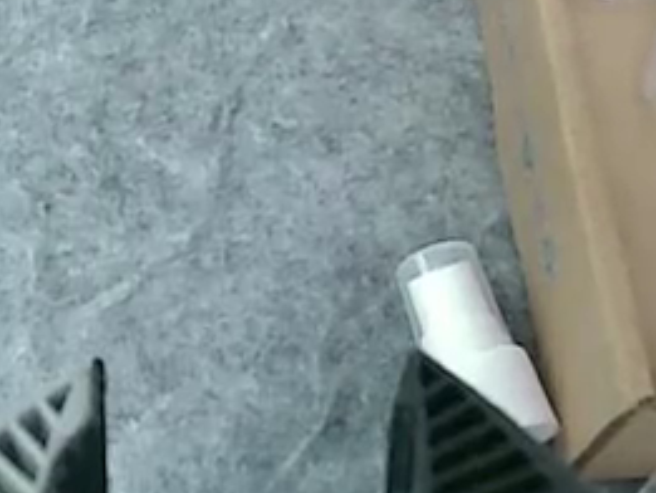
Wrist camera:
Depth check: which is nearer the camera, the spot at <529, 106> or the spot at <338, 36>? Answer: The spot at <529, 106>
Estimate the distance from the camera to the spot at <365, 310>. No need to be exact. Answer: Approx. 246 mm
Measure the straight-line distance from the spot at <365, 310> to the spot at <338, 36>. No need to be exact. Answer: Approx. 72 mm
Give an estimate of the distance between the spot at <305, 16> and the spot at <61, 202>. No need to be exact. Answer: Approx. 76 mm
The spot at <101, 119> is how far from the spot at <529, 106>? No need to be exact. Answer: Approx. 100 mm
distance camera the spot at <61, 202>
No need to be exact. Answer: Approx. 256 mm
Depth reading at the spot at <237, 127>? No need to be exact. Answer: Approx. 265 mm
